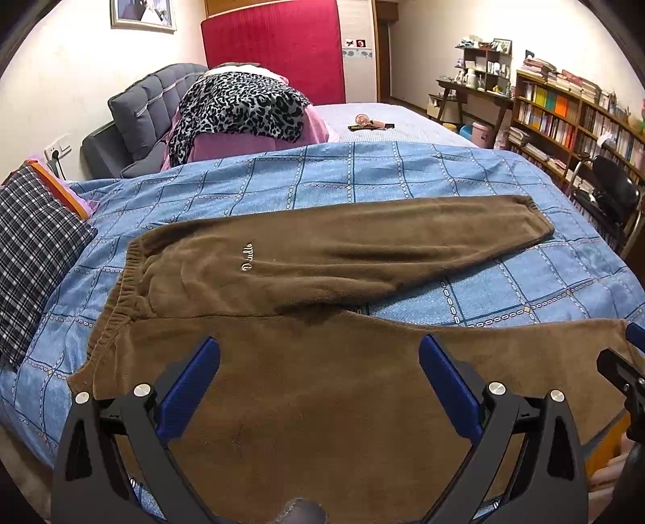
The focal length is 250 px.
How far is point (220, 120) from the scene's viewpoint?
0.868 metres

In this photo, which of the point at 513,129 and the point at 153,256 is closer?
the point at 153,256

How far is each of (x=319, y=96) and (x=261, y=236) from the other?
10.672 ft

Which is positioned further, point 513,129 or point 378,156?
point 513,129

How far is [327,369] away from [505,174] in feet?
2.431

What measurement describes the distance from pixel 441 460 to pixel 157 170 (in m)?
1.456

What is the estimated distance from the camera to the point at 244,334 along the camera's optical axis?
280mm

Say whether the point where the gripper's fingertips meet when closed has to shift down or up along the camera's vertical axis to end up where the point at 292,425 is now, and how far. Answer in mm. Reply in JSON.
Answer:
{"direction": "down", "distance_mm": 118}

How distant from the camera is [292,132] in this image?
3.056ft

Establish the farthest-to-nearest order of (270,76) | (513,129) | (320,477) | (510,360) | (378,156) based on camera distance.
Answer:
(513,129) > (270,76) > (378,156) > (510,360) > (320,477)

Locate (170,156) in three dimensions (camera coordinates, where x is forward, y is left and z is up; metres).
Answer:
(0.994, 0.751, 0.553)

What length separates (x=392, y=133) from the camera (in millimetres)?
1369

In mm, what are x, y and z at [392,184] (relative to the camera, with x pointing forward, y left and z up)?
(545, -172, 192)

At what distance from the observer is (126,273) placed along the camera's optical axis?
0.335m

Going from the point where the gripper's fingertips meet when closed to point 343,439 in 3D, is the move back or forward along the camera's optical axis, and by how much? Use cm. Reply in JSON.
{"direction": "forward", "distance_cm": 6.0}

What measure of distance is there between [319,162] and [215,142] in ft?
1.884

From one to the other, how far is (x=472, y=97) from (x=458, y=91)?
217 mm

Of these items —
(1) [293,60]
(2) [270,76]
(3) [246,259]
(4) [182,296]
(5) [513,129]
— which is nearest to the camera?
(4) [182,296]

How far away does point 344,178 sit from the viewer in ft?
1.837

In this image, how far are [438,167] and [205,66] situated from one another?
2.699 m

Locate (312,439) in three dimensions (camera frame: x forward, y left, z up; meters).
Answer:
(0.193, 0.007, -0.163)

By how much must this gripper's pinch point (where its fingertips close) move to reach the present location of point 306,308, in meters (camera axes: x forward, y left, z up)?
(0.175, 0.016, -0.018)

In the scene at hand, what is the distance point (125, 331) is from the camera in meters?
0.271

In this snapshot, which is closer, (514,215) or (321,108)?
(514,215)

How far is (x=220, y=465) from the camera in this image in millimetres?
167

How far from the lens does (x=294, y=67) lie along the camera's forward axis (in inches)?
98.19

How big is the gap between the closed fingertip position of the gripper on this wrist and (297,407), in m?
0.138
